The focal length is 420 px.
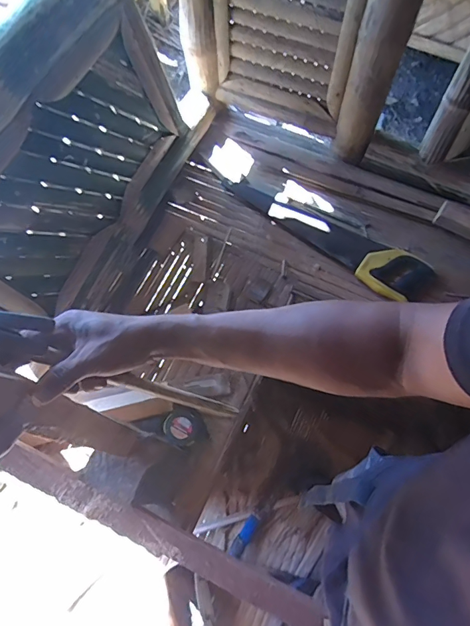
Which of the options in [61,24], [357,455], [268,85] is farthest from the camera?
[357,455]

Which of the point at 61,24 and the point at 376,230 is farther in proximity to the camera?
the point at 376,230

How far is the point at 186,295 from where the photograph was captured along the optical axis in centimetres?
106.1

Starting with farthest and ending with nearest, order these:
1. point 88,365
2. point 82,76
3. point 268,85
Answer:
point 268,85
point 82,76
point 88,365

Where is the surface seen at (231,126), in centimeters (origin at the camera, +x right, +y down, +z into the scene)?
(-1.1, -58.6, 130.3)

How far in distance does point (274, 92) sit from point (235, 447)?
1065 mm

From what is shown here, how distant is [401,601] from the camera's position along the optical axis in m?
0.32

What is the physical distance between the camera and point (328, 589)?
1.630 ft

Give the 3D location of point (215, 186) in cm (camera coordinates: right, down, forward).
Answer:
(-5.7, -37.1, 121.3)

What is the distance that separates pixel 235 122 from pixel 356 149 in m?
0.39

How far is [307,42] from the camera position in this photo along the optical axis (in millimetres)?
997

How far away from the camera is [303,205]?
1176mm

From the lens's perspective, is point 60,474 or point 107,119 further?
point 107,119

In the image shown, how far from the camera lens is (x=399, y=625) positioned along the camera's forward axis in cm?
30.3

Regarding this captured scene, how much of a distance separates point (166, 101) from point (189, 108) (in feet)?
0.76

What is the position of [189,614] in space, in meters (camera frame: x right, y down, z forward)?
(-0.127, 0.846, 1.166)

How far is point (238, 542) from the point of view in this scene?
4.112ft

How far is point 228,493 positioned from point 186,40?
1.31 meters

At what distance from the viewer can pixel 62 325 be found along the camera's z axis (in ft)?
1.28

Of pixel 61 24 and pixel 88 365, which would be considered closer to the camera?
pixel 88 365

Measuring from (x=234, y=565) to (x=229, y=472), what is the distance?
2.334 ft

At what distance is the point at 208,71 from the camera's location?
46.02 inches

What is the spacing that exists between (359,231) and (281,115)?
16.07 inches
